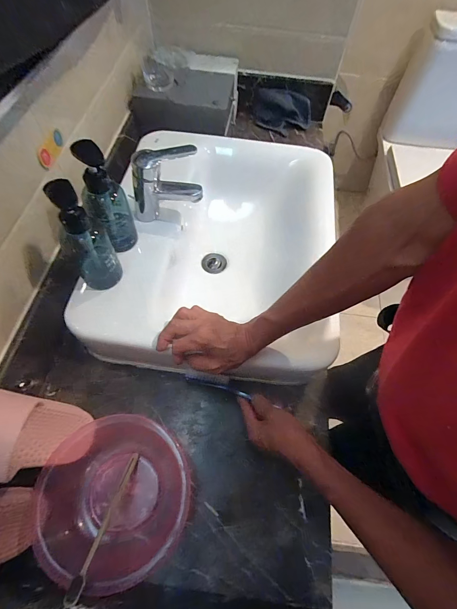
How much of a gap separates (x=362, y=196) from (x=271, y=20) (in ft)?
3.068

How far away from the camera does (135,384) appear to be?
0.506 meters

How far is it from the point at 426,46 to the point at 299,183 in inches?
38.59

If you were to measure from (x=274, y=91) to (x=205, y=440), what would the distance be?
3.030 feet

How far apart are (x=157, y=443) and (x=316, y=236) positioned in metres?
0.525

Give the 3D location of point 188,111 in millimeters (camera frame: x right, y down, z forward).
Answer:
(-97, -459, 731)

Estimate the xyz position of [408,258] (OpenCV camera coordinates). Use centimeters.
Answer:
(17.0, -4.2, 27.8)

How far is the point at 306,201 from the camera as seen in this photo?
653 mm

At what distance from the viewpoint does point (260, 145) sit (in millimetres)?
687

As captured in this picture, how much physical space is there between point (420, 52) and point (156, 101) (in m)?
1.055

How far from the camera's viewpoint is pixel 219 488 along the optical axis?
16.86 inches

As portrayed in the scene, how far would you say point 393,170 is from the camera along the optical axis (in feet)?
4.035

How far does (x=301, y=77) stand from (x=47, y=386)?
994 millimetres

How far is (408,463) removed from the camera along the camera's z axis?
10.98 inches

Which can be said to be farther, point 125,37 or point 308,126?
point 308,126

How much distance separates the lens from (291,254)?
0.667m

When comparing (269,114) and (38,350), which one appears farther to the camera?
(269,114)

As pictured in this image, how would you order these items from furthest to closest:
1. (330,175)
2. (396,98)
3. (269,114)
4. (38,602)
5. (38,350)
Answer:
(396,98) > (269,114) > (330,175) > (38,350) > (38,602)

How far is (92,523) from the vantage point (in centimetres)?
39.4

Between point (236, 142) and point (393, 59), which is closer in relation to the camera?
point (236, 142)

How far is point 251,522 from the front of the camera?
40.6 cm

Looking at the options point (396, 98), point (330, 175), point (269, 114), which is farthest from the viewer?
point (396, 98)

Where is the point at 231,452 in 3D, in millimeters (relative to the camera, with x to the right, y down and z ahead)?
(4, 242, 454)
